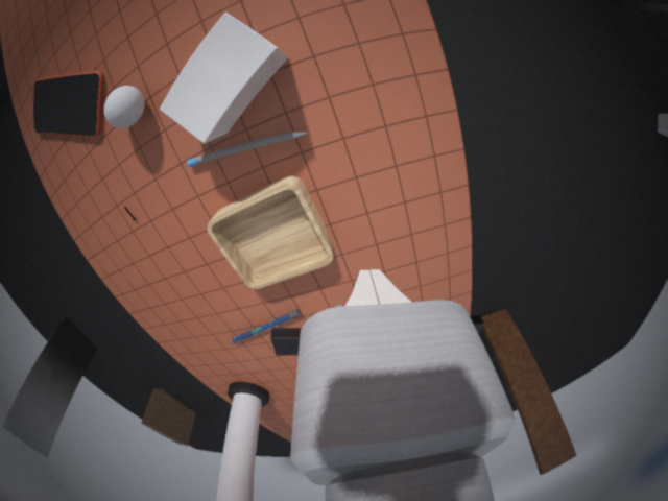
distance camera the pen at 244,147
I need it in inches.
8.6 in
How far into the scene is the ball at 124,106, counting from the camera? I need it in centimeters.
15.8 cm
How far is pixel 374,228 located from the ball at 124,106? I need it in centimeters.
27.7 cm
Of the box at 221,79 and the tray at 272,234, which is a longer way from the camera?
The tray
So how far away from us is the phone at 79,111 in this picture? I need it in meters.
0.170 m
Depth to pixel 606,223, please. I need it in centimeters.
112.5 cm
